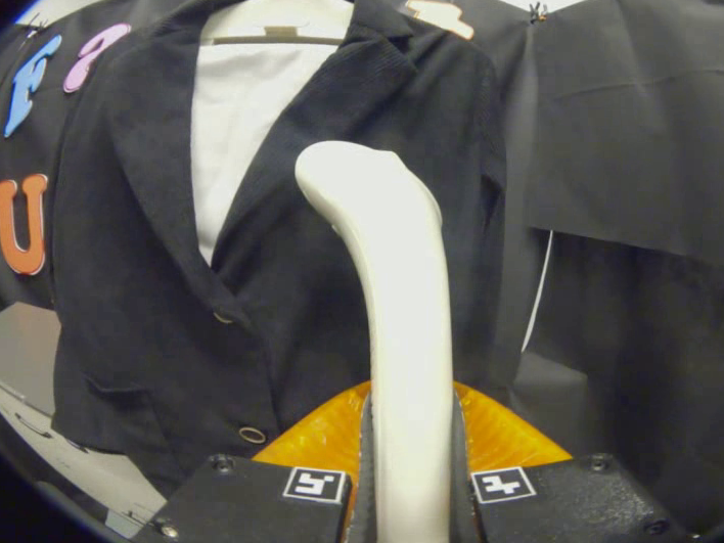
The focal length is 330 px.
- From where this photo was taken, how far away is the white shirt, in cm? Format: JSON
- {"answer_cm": 19.3}
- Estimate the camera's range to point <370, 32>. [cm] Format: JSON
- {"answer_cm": 18.2}
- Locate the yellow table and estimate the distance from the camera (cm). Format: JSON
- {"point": null, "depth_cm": null}
